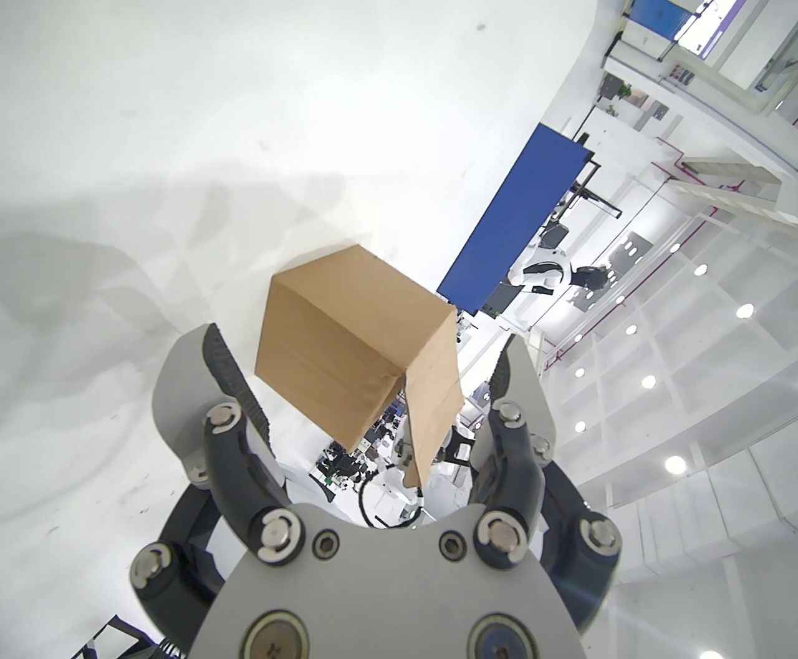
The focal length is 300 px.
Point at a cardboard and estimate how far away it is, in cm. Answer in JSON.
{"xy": [350, 332], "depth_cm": 13.6}
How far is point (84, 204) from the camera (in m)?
0.063
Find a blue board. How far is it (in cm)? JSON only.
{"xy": [550, 161], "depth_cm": 82.2}
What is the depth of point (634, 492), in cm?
484.4
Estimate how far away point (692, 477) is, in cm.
403.6
